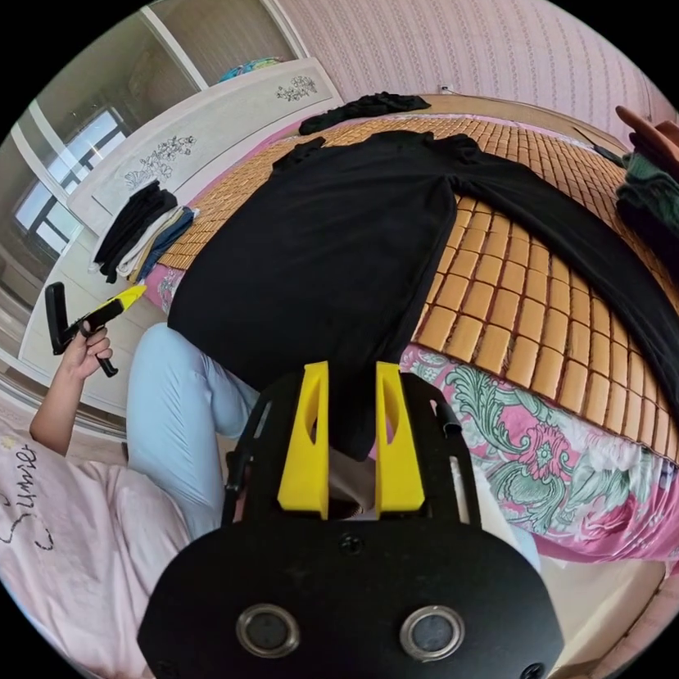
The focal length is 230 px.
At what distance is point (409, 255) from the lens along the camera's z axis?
0.793 feet

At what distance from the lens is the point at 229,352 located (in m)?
0.311

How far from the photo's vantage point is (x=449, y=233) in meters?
0.238

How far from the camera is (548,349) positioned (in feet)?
0.477

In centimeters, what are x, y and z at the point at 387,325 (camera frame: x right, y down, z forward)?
(4.5, -1.3, 21.1)

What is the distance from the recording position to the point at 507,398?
146 mm

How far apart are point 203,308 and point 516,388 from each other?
1.459ft

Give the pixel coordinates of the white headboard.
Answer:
(204, 144)

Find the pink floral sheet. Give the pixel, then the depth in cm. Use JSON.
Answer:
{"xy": [548, 446], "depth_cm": 11.7}

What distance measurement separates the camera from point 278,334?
0.268m

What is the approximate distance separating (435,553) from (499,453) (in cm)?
14.6

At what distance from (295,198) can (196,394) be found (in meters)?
0.437

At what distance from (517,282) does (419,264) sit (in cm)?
10.4

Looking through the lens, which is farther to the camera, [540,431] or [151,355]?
[151,355]

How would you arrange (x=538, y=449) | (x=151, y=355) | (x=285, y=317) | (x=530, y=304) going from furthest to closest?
(x=151, y=355)
(x=285, y=317)
(x=530, y=304)
(x=538, y=449)

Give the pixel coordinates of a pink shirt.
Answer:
[48, 553]

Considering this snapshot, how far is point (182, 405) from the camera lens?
0.388 m

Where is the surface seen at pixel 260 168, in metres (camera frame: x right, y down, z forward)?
(-0.315, -0.676, 0.744)

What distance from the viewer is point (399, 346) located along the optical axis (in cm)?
19.5

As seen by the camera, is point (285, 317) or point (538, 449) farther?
point (285, 317)
